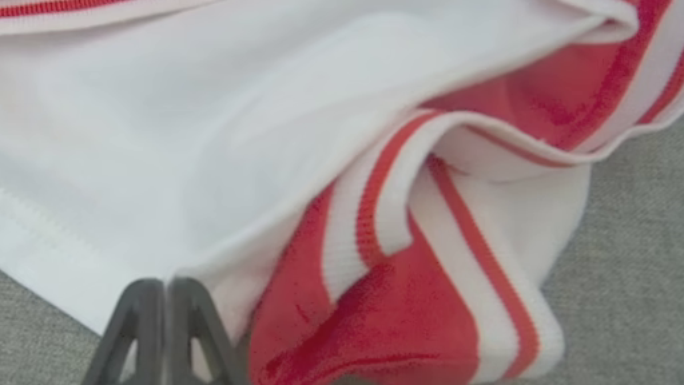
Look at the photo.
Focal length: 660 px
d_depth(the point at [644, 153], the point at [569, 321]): 1 in.
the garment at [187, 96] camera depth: 5 in.
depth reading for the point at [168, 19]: 5 in.
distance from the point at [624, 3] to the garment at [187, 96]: 3 in.
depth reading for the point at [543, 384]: 6 in.
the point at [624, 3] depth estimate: 5 in.
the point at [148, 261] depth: 5 in.
